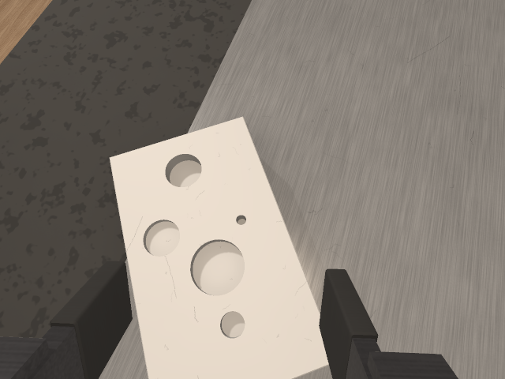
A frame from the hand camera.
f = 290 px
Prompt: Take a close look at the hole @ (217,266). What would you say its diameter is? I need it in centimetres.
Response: 2.8

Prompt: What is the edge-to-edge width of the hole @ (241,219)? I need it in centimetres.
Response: 0.5

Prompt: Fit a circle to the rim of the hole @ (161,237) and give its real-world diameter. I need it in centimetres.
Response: 2.0

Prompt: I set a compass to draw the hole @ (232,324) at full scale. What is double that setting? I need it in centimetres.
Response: 1.2

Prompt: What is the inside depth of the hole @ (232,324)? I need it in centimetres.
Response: 0.5

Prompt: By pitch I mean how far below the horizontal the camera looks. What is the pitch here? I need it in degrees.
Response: 69

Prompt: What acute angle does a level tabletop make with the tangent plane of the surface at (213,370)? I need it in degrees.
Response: 0

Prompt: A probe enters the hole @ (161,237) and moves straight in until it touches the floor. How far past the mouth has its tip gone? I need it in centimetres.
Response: 0.4

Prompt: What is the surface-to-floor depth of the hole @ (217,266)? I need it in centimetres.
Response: 0.5

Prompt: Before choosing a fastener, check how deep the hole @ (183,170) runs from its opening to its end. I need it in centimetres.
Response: 0.8

